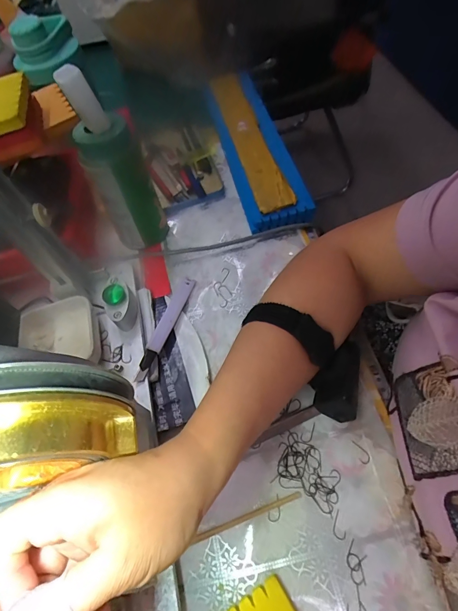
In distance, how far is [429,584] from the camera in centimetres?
24.8

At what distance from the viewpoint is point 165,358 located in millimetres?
360

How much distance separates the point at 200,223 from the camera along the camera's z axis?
45.5 centimetres

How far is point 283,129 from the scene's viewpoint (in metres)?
1.26

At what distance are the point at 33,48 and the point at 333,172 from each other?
937 mm

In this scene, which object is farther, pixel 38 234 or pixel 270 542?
pixel 38 234

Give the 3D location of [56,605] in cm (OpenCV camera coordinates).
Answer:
(-7.6, 13.2, 15.0)

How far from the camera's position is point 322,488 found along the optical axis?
28.6 cm

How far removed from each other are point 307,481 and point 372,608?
0.295 feet

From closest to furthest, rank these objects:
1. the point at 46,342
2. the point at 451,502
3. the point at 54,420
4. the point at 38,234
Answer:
the point at 54,420
the point at 451,502
the point at 38,234
the point at 46,342

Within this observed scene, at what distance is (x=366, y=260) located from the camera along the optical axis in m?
0.29

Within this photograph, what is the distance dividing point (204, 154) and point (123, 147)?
0.592ft

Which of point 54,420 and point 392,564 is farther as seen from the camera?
point 392,564

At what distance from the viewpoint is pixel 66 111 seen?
0.36 metres

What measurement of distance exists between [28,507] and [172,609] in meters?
0.15

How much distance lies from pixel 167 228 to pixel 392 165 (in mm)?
985

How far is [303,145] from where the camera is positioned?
1201 millimetres

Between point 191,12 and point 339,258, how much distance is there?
1.523 feet

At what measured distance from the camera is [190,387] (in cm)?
33.8

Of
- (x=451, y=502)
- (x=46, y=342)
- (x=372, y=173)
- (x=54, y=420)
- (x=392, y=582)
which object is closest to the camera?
(x=54, y=420)

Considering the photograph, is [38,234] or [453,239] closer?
[453,239]

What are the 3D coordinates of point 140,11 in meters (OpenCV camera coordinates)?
(-0.131, -0.437, 0.507)

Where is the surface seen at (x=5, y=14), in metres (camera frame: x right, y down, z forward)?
(-0.396, -0.518, 0.606)
